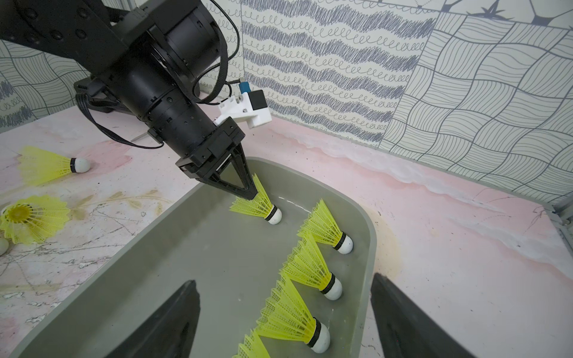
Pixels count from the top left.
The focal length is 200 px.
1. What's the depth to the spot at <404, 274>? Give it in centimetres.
29.5
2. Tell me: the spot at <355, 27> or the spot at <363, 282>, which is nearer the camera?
spot at <363, 282>
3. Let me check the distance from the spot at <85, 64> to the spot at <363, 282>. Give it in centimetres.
31.6
